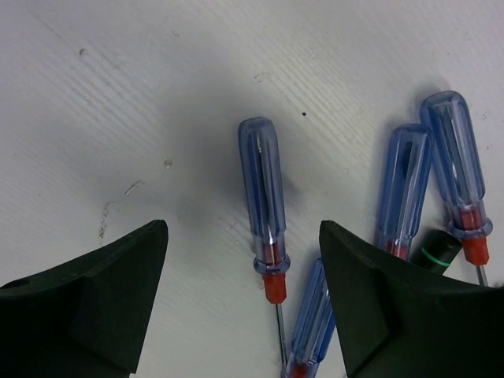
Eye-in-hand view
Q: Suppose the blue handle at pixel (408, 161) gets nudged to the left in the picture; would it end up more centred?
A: yes
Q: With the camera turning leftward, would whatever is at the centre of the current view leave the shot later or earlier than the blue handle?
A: later
